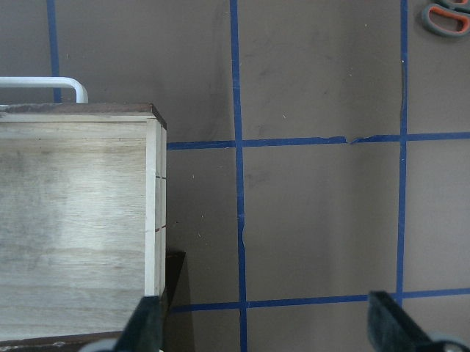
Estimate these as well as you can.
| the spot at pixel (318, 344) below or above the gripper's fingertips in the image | below |
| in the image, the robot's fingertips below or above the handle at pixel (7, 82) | below |
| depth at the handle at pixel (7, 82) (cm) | 33.5 |
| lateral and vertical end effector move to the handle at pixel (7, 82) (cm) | 23.9 left / 13.3 up |
